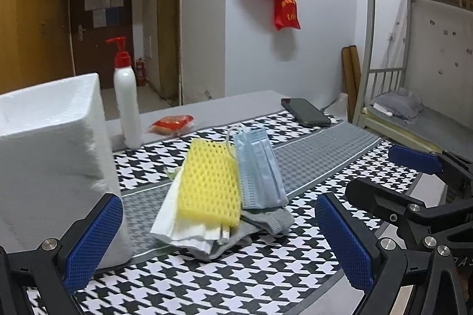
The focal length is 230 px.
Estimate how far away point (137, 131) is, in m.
0.400
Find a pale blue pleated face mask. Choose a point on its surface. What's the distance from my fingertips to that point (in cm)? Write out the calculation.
Where the fingertips would meet: at (217, 187), depth ≈ 13.1 cm
Pale blue pleated face mask: at (260, 170), depth ≈ 23.9 cm
Forward = object depth - fingertip depth = 23.9 - 13.1 = 10.8 cm
Right of the fingertips ≈ 4.5 cm
Down from the fingertips ≈ 1.1 cm
Distance = sqrt(forward^2 + right^2 + down^2) = sqrt(10.8^2 + 4.5^2 + 1.1^2) = 11.8 cm
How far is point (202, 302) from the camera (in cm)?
16.5
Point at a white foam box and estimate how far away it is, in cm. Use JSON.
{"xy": [24, 162], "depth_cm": 11.8}
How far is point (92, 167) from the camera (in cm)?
14.9
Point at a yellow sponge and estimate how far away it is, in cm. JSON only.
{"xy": [211, 185], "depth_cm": 23.9}
